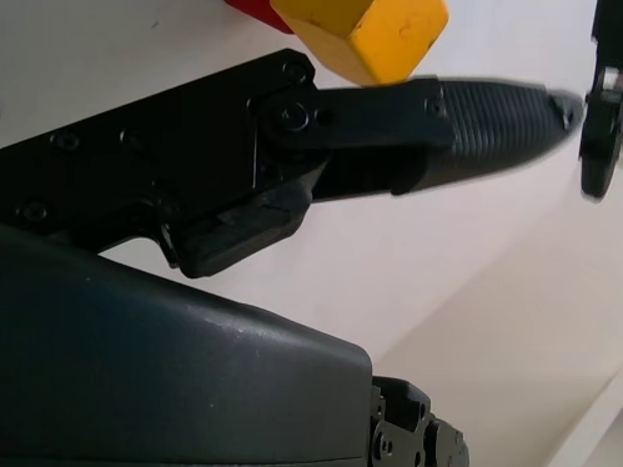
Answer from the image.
farther-by the surface at (528, 235) vs the surface at (212, 4) = 51.0 cm
farther-by the surface at (426, 232) vs the surface at (78, 383) = 47.0 cm
farther-by the surface at (392, 271) vs the surface at (36, 98) = 31.9 cm
the surface at (593, 299) camera range = 65.3 cm
distance between the surface at (36, 98) and the surface at (212, 4) = 8.9 cm
